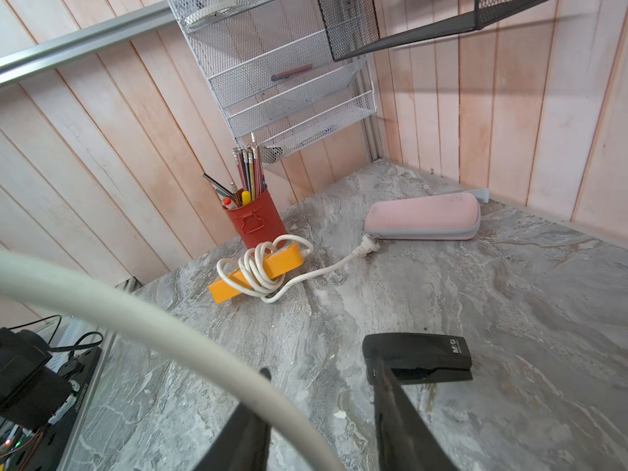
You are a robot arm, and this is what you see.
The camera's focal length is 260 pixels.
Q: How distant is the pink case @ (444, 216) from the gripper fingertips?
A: About 35.7 cm
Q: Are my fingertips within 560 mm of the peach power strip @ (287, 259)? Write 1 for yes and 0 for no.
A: 1
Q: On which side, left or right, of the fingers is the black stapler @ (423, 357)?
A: Right
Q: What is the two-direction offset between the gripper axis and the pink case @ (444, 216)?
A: Right by 17.5 cm, down by 6.9 cm
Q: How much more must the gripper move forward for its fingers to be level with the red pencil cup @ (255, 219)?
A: About 39.3 cm
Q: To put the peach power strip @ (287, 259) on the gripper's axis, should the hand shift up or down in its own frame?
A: Down
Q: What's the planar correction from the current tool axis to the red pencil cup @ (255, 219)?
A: Left by 13.7 cm, down by 11.6 cm
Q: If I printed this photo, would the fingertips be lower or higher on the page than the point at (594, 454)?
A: Higher
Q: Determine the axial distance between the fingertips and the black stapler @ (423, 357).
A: About 11.2 cm
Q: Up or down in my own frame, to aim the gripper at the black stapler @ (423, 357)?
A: Down
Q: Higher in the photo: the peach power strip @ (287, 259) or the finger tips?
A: The peach power strip @ (287, 259)
